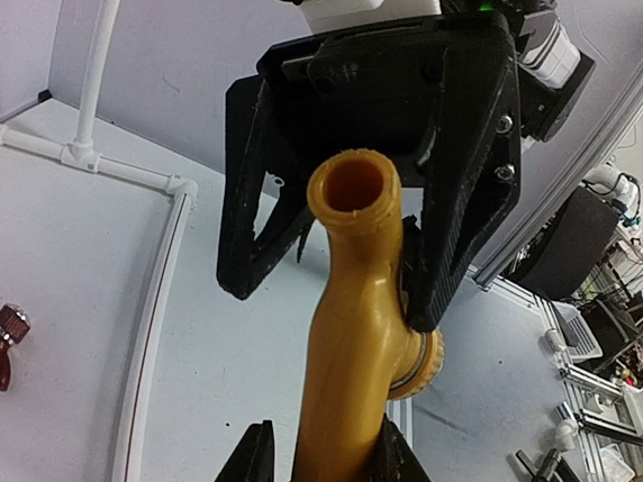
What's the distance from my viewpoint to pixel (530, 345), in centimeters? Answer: 72.5 centimeters
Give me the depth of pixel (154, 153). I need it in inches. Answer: 25.7 inches
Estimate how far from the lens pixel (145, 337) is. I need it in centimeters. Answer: 39.8 centimeters
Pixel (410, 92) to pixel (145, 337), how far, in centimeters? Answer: 39.4 centimeters
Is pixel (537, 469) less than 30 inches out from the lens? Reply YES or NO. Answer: YES
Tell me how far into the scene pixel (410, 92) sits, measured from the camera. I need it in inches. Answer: 4.9 inches
